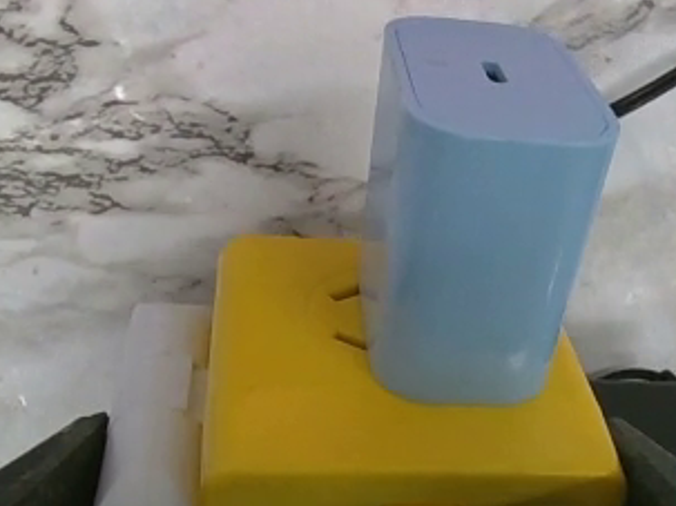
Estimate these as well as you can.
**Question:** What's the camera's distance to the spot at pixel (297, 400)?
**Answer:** 12.0 cm

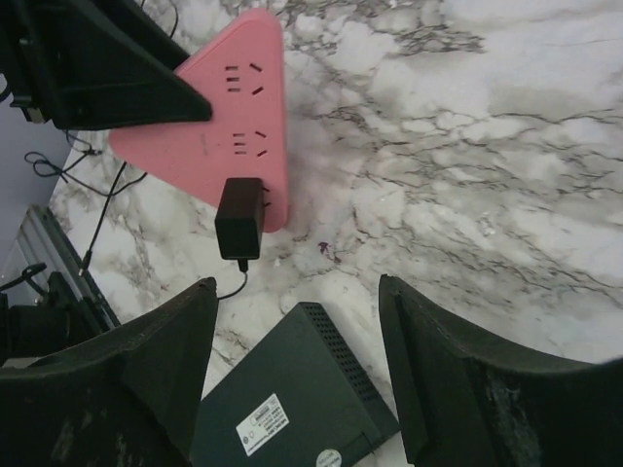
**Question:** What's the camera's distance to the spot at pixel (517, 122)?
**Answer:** 22.6 cm

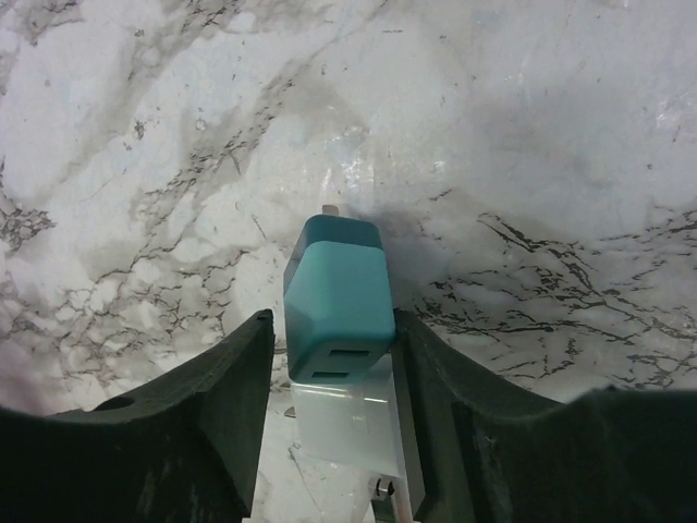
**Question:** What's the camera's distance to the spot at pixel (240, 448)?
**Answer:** 10.1 cm

